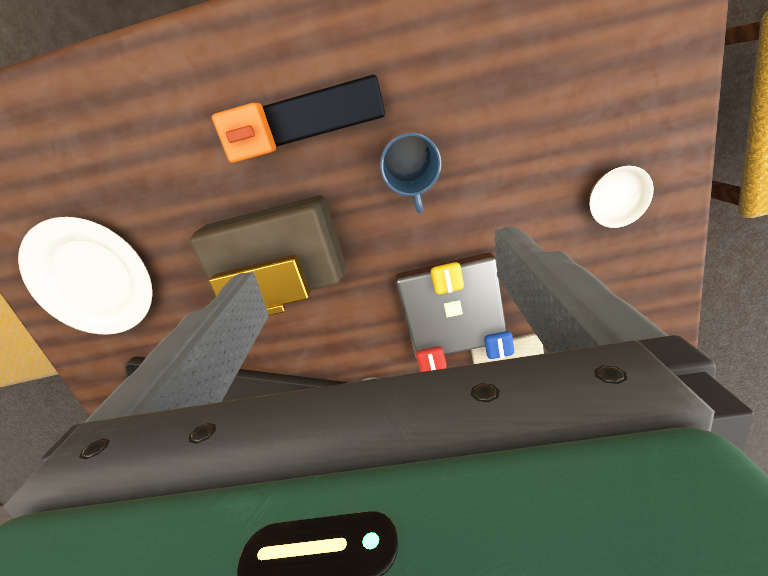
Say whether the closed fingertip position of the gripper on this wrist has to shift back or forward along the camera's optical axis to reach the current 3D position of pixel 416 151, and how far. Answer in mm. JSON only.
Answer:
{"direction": "forward", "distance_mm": 452}

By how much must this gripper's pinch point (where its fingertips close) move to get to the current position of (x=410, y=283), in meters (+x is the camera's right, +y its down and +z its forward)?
(0.050, -0.002, 0.517)

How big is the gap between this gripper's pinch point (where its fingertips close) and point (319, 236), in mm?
448

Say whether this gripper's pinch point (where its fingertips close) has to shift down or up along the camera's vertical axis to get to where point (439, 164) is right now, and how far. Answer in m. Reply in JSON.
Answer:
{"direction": "up", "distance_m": 0.168}

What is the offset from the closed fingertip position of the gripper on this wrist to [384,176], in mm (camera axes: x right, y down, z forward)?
(4, -153, 381)

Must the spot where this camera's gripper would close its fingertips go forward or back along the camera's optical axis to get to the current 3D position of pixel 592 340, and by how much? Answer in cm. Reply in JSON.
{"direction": "back", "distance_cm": 9.2}

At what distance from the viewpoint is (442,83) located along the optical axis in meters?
0.602

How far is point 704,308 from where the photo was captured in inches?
62.71

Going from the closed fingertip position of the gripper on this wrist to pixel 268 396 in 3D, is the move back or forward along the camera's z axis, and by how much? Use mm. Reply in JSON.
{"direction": "back", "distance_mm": 108}

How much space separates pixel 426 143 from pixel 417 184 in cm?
7.1

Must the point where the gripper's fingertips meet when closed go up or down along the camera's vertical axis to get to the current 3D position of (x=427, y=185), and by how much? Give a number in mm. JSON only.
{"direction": "up", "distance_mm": 143}

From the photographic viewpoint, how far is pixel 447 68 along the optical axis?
0.594m

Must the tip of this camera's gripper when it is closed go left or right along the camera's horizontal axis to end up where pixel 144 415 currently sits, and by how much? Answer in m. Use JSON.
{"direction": "left", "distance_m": 0.044}

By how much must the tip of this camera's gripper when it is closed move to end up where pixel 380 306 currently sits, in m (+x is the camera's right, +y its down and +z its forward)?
(-0.003, 0.042, 0.575)

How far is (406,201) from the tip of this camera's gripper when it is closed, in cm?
51.3

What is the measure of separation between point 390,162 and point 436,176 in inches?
4.36

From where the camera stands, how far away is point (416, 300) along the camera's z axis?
716 millimetres

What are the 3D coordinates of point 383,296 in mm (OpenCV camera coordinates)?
(-1, 16, 752)

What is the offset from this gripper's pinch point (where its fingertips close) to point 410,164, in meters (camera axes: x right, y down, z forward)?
(0.047, -0.194, 0.460)

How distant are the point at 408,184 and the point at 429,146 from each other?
6.5 cm
